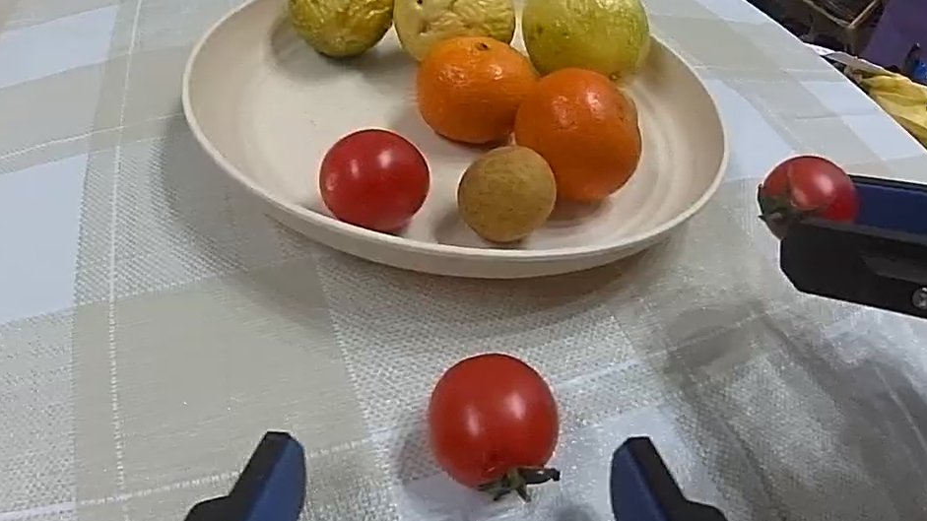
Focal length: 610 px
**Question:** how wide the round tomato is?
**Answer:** 0.034m

